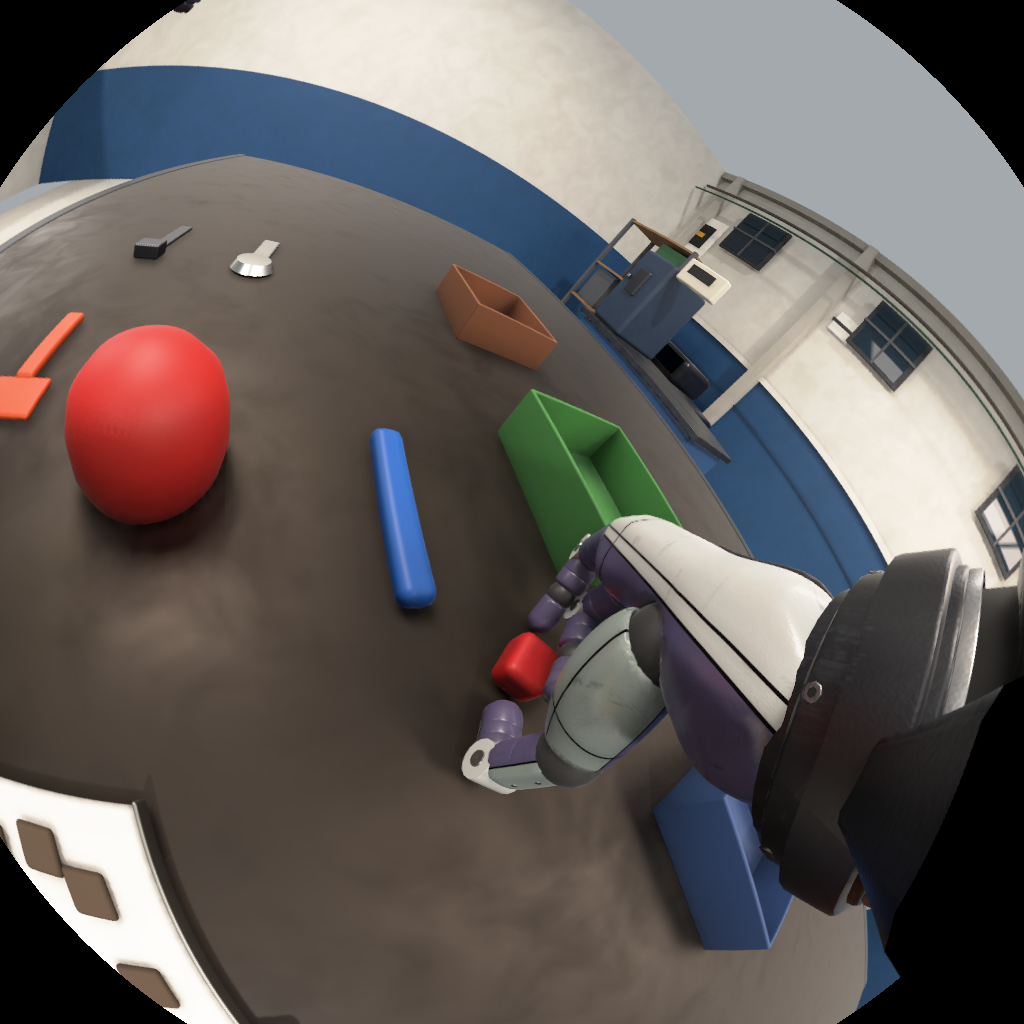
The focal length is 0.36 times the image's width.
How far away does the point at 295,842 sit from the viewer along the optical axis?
64 millimetres

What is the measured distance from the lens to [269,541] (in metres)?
0.12

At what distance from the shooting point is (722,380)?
4308mm

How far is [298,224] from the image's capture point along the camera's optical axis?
12.86 inches

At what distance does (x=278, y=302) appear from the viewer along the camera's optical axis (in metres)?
0.21

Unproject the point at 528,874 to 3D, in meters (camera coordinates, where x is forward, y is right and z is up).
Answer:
(0.093, 0.006, -0.142)

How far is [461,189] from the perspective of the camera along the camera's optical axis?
353.3 centimetres

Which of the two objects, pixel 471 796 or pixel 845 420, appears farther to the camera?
pixel 845 420

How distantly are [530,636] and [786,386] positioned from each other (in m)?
5.20

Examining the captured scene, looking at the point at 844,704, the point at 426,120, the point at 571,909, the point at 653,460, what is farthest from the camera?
the point at 426,120

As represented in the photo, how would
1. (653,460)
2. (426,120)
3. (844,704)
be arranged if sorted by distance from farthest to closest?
(426,120), (653,460), (844,704)

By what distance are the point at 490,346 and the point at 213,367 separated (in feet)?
0.99

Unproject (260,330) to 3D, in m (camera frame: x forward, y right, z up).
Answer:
(0.182, -0.168, 0.121)

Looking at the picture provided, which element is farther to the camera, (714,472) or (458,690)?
(714,472)

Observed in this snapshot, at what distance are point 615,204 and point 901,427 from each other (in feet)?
16.89

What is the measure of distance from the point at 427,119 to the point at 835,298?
5.58 metres

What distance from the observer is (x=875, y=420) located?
2660 millimetres

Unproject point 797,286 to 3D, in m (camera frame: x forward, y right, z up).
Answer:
(3.269, 3.955, 3.124)

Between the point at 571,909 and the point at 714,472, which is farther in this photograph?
the point at 714,472

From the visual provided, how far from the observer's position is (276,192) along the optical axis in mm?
379

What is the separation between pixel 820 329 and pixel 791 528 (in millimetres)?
2674

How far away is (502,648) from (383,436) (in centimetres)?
12.0

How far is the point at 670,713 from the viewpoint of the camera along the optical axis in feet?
0.20
